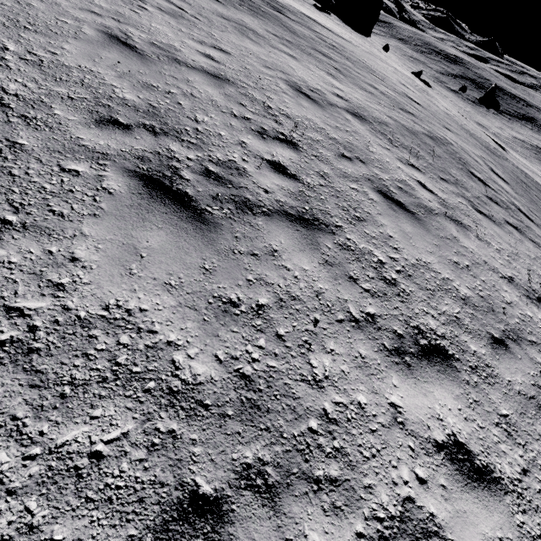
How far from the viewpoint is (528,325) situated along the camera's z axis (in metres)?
4.28

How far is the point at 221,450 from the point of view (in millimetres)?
1795

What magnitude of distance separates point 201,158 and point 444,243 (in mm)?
4387

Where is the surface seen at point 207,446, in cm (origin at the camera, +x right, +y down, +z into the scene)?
(-41, 116, 178)

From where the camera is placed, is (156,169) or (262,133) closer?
(156,169)

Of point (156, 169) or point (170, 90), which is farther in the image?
point (170, 90)

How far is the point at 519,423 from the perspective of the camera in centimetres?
293

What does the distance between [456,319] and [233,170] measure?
365cm

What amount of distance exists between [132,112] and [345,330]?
403cm

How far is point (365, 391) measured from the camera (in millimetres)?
2424

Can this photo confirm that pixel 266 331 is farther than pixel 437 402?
No

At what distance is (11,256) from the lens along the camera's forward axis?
207cm

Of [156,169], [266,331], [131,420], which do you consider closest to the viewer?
[131,420]

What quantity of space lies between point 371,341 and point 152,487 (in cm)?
221

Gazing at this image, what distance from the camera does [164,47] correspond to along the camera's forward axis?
556 cm

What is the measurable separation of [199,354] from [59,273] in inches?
50.1

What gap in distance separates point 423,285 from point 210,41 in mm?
7941

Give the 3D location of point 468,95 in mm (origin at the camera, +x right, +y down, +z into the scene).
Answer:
(46854, -41459, 63938)

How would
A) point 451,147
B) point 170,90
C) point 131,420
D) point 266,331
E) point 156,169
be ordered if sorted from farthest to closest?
point 451,147
point 170,90
point 156,169
point 266,331
point 131,420

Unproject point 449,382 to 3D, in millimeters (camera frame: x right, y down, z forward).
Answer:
(1917, 1201, 2900)

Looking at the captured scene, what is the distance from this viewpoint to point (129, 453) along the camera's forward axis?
1.63 meters

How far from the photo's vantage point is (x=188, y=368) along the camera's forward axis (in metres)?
2.04

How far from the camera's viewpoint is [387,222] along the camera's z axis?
179 inches
